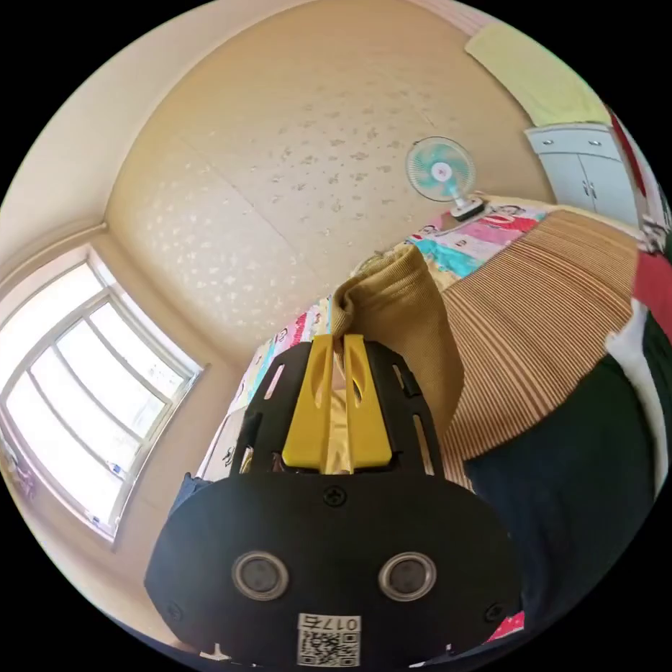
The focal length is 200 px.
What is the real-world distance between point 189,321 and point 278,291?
1.177 m

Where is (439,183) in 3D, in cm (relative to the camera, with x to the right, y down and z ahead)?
(59.1, -86.3, 87.0)

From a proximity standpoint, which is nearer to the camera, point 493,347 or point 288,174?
point 493,347

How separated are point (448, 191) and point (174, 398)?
271.1cm

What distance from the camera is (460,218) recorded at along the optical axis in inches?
36.83

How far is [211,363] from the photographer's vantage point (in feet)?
6.120

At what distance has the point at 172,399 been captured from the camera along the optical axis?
4.971 feet

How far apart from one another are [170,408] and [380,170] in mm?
2538

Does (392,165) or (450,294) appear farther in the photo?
(392,165)

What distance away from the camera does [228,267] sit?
1.520 metres

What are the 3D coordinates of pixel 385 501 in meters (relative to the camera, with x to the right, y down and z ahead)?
(0.013, 0.044, 0.042)

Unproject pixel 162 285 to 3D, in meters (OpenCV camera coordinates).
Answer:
(-1.824, -0.552, 1.628)

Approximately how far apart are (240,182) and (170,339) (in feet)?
5.182

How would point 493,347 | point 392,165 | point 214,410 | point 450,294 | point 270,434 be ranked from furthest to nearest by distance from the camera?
point 214,410, point 392,165, point 450,294, point 493,347, point 270,434

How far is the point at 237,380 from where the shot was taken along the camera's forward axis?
197.6 centimetres

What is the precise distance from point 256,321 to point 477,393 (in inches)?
70.96

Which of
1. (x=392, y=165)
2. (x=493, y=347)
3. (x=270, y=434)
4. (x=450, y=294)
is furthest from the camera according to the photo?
(x=392, y=165)

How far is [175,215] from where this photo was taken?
1239 mm

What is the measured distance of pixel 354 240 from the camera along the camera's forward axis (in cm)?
136.1

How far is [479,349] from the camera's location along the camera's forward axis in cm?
42.8

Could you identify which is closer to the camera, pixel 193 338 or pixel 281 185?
pixel 281 185

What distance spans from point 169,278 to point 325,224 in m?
1.650

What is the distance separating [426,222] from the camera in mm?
1239
